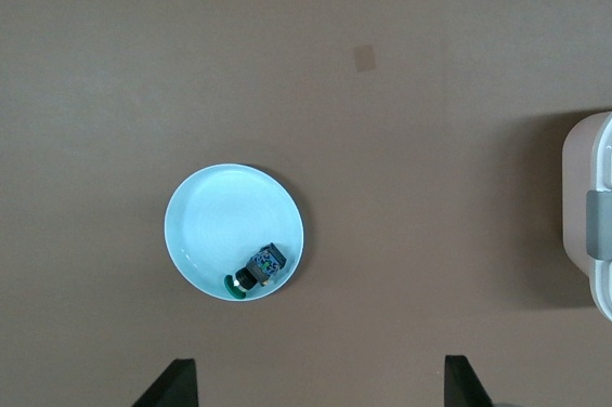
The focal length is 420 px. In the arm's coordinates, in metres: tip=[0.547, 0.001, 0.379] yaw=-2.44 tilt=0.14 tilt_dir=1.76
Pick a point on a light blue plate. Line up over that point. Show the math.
Light blue plate: pixel (230, 209)
Spot straight below the gripper: (362, 191)
Error right in the picture ≈ -0.177 m
Error up in the picture ≈ -0.022 m
Picture right, in the arm's axes = (cos(yaw), sin(yaw)) = (cos(-2.44), sin(-2.44)) = (-0.764, -0.645)
Picture up, in the arm's axes = (-sin(yaw), cos(yaw)) = (0.645, -0.764)
Move = error right * picture right + error up * picture up = -0.177 * (-0.764, -0.645) + (-0.022) * (0.645, -0.764) = (0.121, 0.131) m
Goal = tip + move = (0.547, 0.001) + (0.121, 0.131) = (0.668, 0.132) m
Length of the move = sqrt(0.121^2 + 0.131^2) = 0.178 m
Lined up before moving (within 0.02 m)? 0.178 >= 0.02, so no
